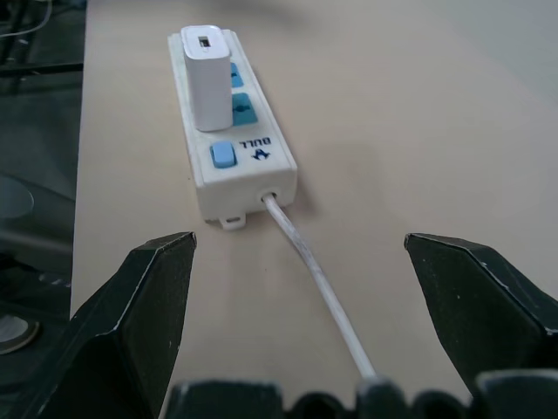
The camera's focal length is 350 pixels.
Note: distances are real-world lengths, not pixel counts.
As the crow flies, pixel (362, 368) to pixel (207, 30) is 19 cm.
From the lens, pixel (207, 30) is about 19 cm away.
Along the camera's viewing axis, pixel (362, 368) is 15 cm out.
